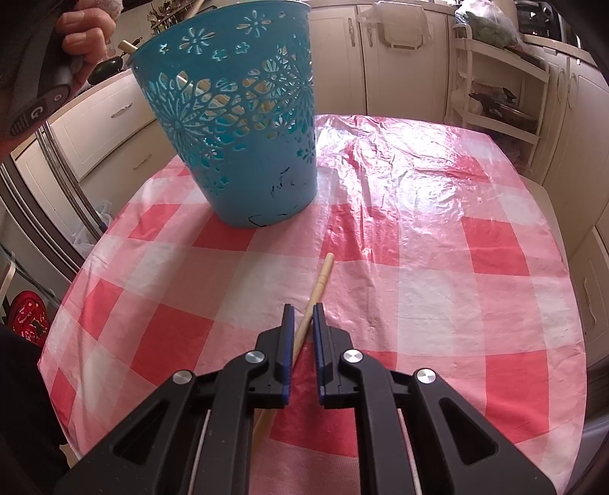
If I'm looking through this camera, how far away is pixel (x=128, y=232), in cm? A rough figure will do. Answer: 21 cm
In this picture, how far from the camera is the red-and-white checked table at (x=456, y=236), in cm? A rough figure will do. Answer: 15 cm
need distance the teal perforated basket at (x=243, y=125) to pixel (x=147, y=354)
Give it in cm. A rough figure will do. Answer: 16 cm
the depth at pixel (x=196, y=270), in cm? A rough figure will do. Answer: 16 cm
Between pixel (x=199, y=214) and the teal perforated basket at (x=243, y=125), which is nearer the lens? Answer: the teal perforated basket at (x=243, y=125)
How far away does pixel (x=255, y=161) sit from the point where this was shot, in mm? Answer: 136 mm
